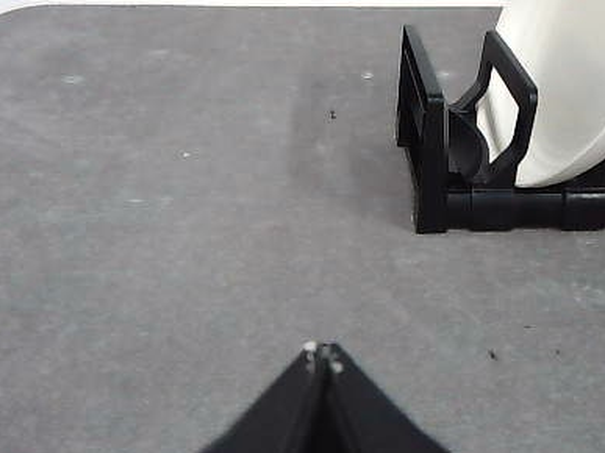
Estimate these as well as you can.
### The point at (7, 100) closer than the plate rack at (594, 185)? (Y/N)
N

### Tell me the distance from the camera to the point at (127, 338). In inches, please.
12.6 inches

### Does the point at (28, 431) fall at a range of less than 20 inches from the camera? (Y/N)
Y

